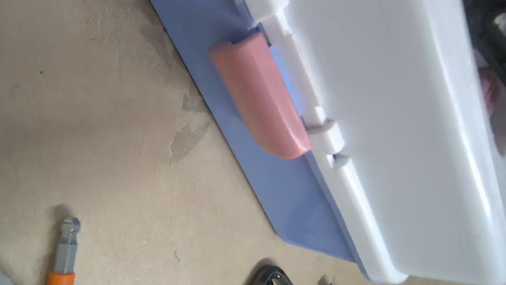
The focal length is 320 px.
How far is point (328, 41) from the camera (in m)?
0.119
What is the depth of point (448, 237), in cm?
13.9
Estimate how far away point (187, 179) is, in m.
0.188
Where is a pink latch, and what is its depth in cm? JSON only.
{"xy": [259, 96], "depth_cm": 13.2}
